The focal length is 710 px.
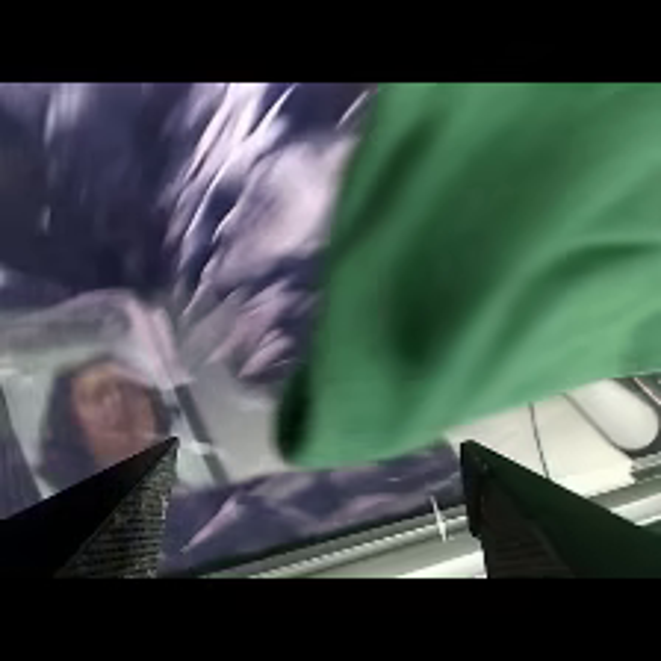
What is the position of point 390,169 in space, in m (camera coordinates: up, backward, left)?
(0.048, -0.198, -0.023)

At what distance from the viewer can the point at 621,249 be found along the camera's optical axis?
0.864ft

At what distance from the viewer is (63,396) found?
7.78 inches

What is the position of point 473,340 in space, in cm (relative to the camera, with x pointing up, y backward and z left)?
(0.1, -25.9, -6.0)

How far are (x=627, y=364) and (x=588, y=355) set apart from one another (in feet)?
0.111

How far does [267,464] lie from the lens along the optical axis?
0.857ft

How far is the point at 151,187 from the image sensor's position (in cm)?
17.0

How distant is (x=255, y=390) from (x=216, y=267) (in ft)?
0.174

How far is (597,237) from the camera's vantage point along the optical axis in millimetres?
253

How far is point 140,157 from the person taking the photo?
16.4 cm

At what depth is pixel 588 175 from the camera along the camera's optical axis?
0.754 ft

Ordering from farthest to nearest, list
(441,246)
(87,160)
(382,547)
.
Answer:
(382,547) > (441,246) > (87,160)

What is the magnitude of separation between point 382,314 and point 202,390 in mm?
63

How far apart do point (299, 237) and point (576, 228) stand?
10.5 cm

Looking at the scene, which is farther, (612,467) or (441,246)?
(612,467)

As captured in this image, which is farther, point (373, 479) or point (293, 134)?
point (373, 479)

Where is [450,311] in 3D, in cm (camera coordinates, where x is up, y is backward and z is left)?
(1.1, -24.4, -4.8)

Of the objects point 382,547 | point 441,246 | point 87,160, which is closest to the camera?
point 87,160

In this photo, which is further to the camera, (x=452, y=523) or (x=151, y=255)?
(x=452, y=523)

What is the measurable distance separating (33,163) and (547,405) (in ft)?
0.827

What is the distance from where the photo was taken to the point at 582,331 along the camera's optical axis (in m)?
0.290

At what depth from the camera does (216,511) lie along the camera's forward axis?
26.8 centimetres

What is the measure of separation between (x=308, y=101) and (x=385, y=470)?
0.174 metres
